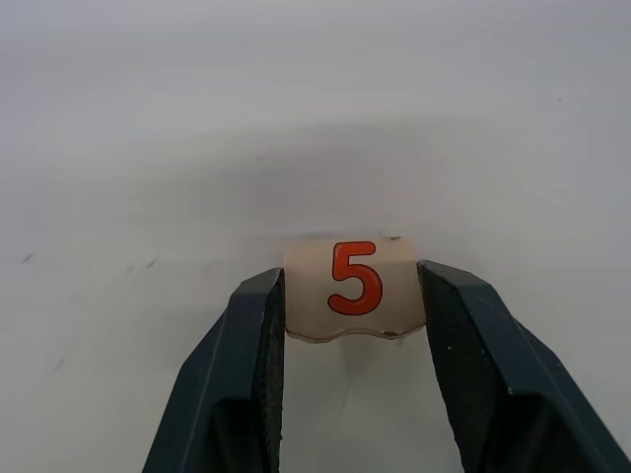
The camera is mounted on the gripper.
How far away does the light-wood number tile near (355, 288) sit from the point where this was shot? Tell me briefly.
From the lens, the light-wood number tile near (355, 288) is about 3.9 inches away.
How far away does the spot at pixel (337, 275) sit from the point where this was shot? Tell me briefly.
From the lens, the spot at pixel (337, 275) is about 4.0 inches away.
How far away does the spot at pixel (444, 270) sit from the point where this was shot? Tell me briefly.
From the lens, the spot at pixel (444, 270) is about 3.6 inches away.
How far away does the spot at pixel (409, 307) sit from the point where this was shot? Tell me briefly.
From the lens, the spot at pixel (409, 307) is about 3.9 inches away.
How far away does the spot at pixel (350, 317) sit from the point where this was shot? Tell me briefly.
From the lens, the spot at pixel (350, 317) is about 3.8 inches away.
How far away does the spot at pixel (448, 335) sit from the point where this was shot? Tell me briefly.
From the lens, the spot at pixel (448, 335) is about 3.1 inches away.
